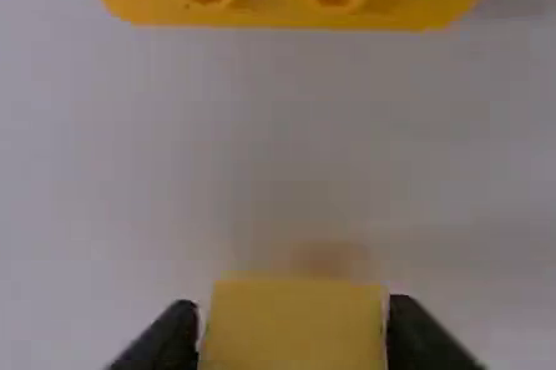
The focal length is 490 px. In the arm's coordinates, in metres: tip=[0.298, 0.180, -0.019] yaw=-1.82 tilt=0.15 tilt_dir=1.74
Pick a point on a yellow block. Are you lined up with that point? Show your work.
Yellow block: pixel (293, 346)
Spot straight below the gripper: (295, 325)
Error right in the picture ≈ 0.001 m
Error up in the picture ≈ 0.005 m (as if seen from straight overhead; perspective puts the point's pixel below the landing spot)
Picture right, in the arm's axes = (cos(yaw), sin(yaw)) = (cos(-1.82), sin(-1.82)) = (-0.247, -0.969)
Picture up, in the arm's axes = (-sin(yaw), cos(yaw)) = (0.969, -0.247)
Move = error right · picture right + error up · picture up = 0.001 · (-0.247, -0.969) + 0.005 · (0.969, -0.247) = (0.005, -0.002) m
New position = tip + move = (0.298, 0.180) + (0.005, -0.002) = (0.303, 0.178) m
Distance to move = √(0.005² + (-0.002)²) = 0.005 m
Lined up (within 0.02 m)? 0.005 < 0.02, so yes
